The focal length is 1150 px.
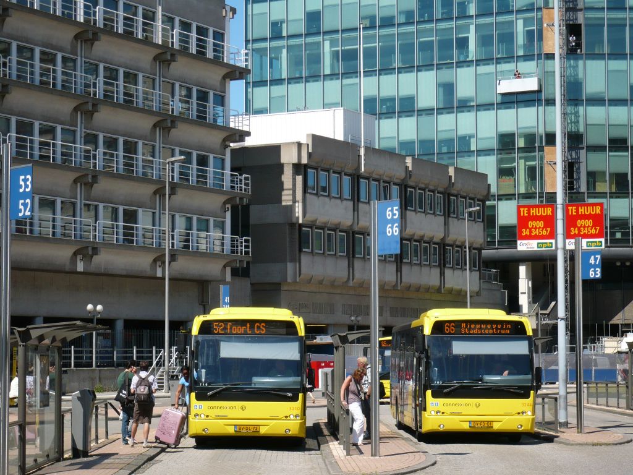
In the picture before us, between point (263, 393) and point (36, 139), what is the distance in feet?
101

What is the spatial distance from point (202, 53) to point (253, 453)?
41.0 meters

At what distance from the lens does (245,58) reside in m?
62.1

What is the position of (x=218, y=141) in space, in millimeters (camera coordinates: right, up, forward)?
(-5212, 5113, 61125)

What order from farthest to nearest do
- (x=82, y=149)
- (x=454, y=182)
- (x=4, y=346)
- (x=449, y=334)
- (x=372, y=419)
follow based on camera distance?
(x=454, y=182) → (x=82, y=149) → (x=449, y=334) → (x=372, y=419) → (x=4, y=346)

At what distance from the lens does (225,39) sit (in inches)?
2463

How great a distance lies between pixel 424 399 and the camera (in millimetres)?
24219

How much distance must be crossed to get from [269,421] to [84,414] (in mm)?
3860

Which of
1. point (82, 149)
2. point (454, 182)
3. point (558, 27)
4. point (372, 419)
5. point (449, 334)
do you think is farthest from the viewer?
point (454, 182)

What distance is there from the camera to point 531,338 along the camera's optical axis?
24.9m

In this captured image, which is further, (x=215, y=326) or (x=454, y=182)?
(x=454, y=182)

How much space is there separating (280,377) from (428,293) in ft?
173

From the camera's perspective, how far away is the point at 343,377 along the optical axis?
25.8 m

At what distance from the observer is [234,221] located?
64125 millimetres

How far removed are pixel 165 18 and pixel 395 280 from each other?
22.3 metres

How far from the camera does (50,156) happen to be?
51062 mm

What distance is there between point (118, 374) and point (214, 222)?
11466mm

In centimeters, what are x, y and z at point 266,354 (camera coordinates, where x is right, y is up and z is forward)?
(-104, -242, 2373)

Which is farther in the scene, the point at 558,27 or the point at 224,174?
the point at 224,174

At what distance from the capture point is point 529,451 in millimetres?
22891

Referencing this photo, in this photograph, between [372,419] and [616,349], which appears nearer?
[372,419]

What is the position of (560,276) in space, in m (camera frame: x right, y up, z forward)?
(6.03, -0.95, 28.36)

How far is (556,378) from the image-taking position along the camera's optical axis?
6081 centimetres
